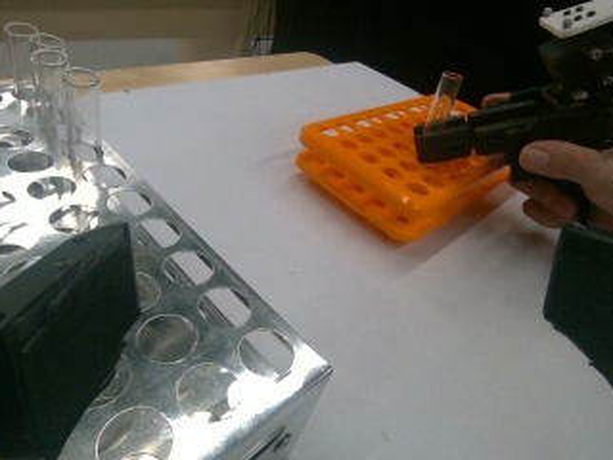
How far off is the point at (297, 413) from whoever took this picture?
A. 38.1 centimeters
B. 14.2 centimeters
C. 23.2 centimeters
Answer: B
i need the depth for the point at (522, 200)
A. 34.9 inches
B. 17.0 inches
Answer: B
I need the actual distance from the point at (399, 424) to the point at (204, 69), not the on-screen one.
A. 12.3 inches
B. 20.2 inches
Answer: B
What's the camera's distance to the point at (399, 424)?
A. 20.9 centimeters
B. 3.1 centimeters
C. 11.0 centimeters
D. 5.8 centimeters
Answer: A
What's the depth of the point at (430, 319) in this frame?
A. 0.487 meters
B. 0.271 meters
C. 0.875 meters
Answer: B
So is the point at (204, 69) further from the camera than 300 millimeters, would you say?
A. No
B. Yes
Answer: B
